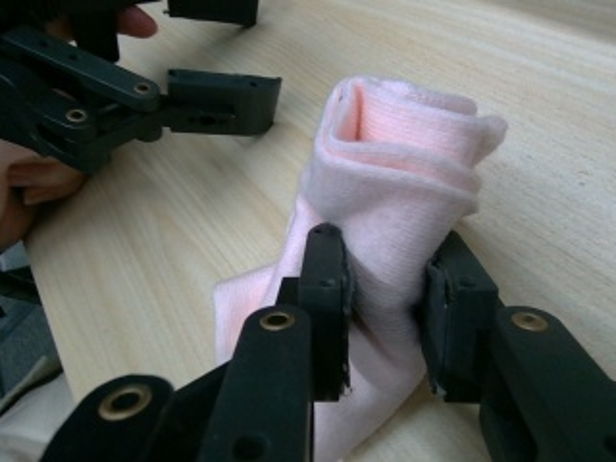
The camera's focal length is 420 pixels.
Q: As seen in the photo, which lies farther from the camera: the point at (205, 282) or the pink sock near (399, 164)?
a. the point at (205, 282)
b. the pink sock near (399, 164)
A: a.
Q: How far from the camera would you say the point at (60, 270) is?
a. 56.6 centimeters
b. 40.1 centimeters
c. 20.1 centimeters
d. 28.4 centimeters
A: c.
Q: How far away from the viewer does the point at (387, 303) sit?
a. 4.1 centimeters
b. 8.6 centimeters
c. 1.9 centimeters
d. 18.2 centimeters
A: b.
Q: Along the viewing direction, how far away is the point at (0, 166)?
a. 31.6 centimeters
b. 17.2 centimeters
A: b.
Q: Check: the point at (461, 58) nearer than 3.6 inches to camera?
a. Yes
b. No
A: b.
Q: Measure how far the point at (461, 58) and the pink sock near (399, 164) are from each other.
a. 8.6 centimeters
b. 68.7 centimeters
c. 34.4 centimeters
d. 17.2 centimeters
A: a.
